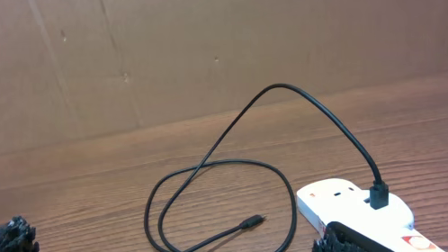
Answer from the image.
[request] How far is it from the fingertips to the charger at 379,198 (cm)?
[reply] ~21.6 centimeters.
